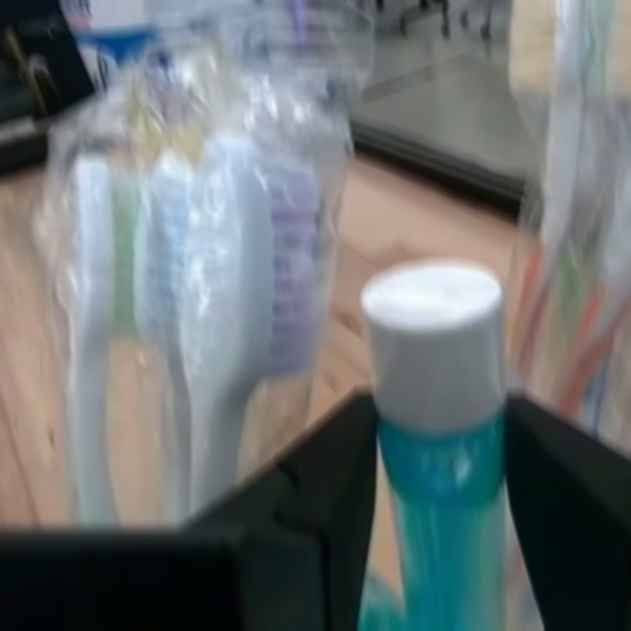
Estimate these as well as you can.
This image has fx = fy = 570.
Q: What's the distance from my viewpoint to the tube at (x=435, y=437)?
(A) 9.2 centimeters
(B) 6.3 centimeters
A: A
